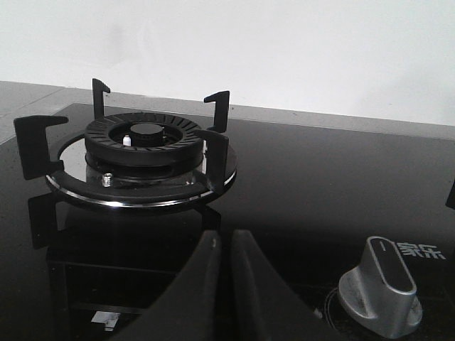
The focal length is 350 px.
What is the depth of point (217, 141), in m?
0.26
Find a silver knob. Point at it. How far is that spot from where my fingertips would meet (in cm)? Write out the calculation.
Where the fingertips would meet: pixel (226, 255), depth ≈ 11.6 cm
Silver knob: pixel (377, 291), depth ≈ 18.1 cm
Forward = object depth - fingertip depth = 18.1 - 11.6 = 6.5 cm
Right of the fingertips ≈ 7.7 cm
Down from the fingertips ≈ 3.6 cm
Distance = √(forward² + right² + down²) = √(6.5² + 7.7² + 3.6²) = 10.7 cm
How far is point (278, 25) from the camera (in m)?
0.54
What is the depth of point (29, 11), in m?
0.54
